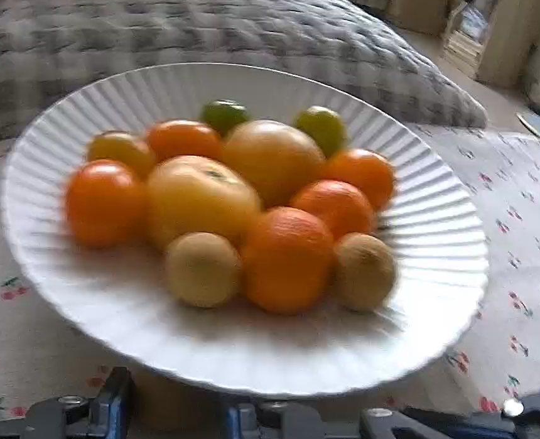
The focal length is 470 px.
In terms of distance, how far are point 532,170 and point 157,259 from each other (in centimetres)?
36.7

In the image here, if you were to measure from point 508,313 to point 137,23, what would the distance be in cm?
28.1

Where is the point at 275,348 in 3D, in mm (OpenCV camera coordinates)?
(3, 41, 147)

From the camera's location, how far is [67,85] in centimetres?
25.0

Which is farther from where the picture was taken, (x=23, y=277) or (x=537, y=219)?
(x=537, y=219)

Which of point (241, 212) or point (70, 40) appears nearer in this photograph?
point (241, 212)

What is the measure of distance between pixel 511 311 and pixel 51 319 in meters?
0.236

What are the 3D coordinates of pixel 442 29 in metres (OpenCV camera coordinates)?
(0.952, -1.005, 2.227)

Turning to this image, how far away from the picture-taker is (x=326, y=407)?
6.49 inches

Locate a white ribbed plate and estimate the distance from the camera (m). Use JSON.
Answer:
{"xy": [426, 234], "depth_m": 0.209}

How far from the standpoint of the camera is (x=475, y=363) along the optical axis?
199 millimetres

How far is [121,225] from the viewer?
0.161m

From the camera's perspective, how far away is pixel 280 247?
15.7 cm

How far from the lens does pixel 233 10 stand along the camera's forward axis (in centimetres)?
31.1

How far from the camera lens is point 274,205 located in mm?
201

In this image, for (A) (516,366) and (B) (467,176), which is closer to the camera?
(A) (516,366)

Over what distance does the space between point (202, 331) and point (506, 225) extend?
249 millimetres

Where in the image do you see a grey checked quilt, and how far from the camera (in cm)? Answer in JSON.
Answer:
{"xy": [61, 27], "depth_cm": 25.2}

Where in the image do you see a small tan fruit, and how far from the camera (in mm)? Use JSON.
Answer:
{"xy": [168, 410], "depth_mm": 140}

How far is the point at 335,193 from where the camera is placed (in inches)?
7.41
